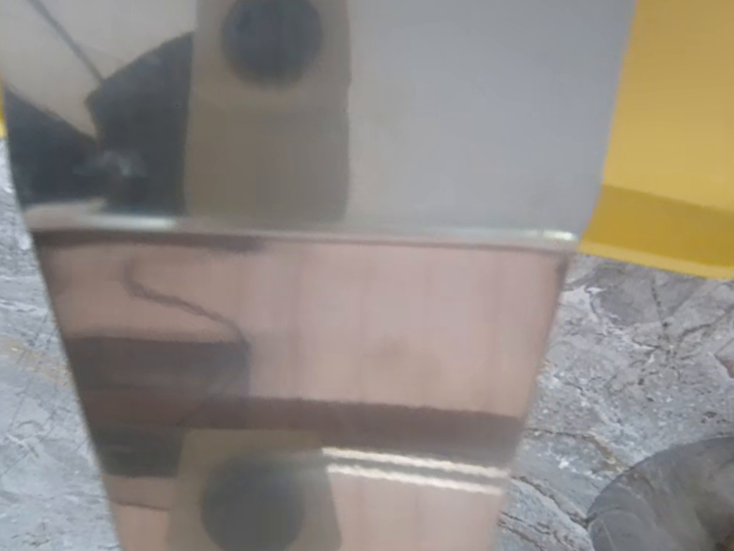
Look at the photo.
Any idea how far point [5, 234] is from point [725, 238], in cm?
17 centimetres.
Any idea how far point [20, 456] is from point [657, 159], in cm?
18 centimetres.
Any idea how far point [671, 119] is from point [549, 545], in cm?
17 centimetres.
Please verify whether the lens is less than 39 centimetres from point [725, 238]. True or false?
True.
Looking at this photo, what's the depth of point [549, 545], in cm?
25 centimetres.
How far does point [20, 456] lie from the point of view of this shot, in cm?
17 centimetres.
